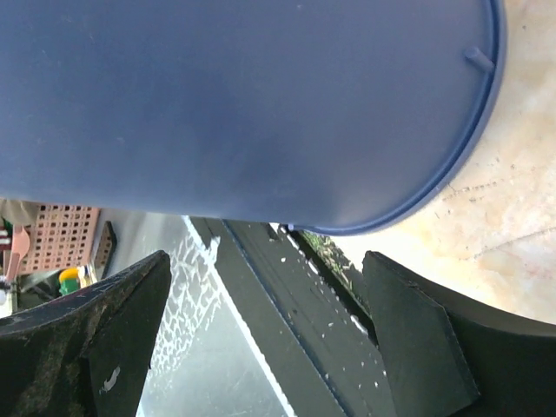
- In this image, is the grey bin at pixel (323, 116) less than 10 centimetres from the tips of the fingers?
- Yep.
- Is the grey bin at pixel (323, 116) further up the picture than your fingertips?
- Yep.
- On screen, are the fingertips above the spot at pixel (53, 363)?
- Yep.
